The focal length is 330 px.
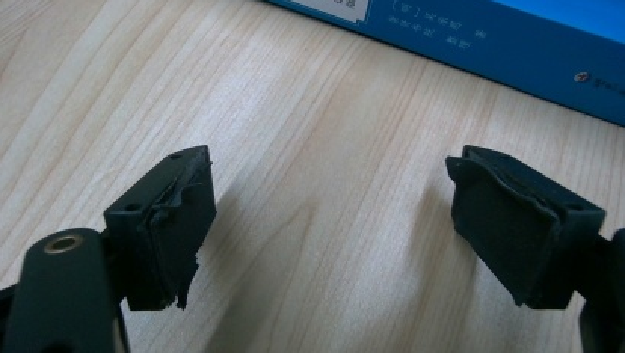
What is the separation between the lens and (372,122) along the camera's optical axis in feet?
0.375

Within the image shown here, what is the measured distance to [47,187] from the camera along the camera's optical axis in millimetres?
104

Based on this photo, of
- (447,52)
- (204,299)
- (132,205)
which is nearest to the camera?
(132,205)

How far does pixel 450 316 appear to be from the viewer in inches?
3.62

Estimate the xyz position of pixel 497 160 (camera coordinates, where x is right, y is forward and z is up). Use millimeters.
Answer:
(46, 82, 4)

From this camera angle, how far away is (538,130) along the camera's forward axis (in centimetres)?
11.4

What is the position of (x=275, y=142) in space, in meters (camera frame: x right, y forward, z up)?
(-0.013, 0.111, 0.012)

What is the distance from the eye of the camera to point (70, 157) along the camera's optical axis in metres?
0.108

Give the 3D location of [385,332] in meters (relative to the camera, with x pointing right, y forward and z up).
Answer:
(0.020, 0.090, -0.043)

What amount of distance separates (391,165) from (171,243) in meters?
0.071

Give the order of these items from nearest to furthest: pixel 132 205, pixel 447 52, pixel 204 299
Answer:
pixel 132 205 < pixel 204 299 < pixel 447 52

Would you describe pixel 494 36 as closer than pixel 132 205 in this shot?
No

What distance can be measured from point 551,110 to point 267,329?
12.1 cm

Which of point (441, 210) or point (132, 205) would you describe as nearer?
point (132, 205)

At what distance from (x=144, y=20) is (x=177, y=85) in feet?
0.122

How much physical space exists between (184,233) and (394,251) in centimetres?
6.0

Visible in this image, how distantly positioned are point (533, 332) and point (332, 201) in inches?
2.62

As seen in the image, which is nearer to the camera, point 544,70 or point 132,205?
point 132,205

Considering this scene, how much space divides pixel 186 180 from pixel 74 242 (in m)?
0.024

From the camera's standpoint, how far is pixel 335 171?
0.107 m

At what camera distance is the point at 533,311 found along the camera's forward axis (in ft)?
0.304

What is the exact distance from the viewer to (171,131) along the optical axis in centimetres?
11.2

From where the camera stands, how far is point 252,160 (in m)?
0.108
